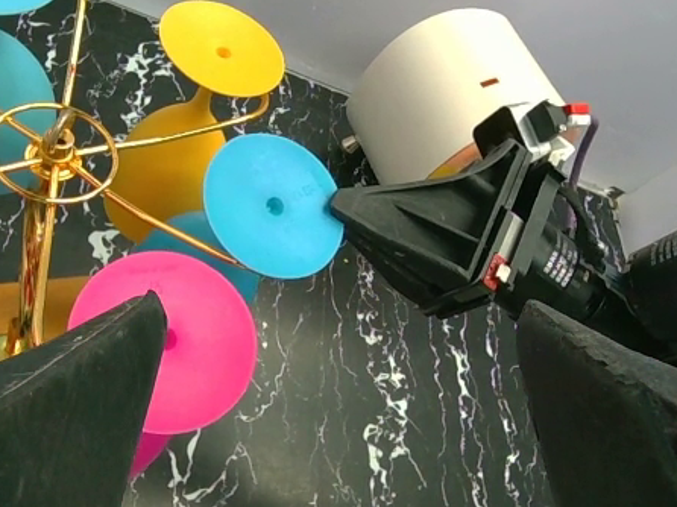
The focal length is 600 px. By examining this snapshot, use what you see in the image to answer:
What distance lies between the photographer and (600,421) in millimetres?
99

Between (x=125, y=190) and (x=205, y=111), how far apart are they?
0.263 ft

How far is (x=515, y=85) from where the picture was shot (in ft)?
2.104

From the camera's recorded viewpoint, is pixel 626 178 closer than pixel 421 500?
No

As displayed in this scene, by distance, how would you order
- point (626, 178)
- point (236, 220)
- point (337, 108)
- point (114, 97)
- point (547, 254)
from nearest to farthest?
point (236, 220) < point (547, 254) < point (114, 97) < point (337, 108) < point (626, 178)

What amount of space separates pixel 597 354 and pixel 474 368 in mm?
684

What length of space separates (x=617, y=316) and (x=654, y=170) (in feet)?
2.950

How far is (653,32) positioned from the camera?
0.834 metres

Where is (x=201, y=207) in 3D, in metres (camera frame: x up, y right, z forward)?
(0.031, -0.093, 0.402)

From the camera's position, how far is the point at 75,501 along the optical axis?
0.103 meters

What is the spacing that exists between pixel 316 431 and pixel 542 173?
395 mm

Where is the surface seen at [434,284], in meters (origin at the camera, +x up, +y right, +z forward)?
(-0.017, 0.052, 0.322)

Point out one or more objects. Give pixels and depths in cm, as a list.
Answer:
- rack (50, 146): 26.7 cm

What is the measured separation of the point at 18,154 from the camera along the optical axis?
0.361 m

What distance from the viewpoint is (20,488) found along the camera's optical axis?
0.283 feet

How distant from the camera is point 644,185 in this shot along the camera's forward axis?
1.118 meters

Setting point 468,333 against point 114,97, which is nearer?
point 114,97

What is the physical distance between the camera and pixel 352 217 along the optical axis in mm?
299
